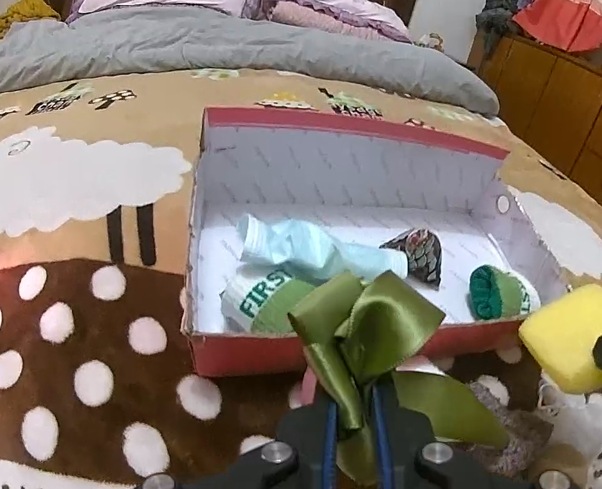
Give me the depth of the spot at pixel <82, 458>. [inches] Depth: 6.0 inches.
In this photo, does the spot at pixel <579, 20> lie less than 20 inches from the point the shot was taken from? no
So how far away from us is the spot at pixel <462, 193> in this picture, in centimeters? Somewhere near 35.5 centimeters.
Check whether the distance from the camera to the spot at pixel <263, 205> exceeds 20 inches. no
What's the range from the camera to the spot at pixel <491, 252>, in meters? About 0.335 meters from the camera.
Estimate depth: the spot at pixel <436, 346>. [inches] It's roughly 8.8 inches from the lens.
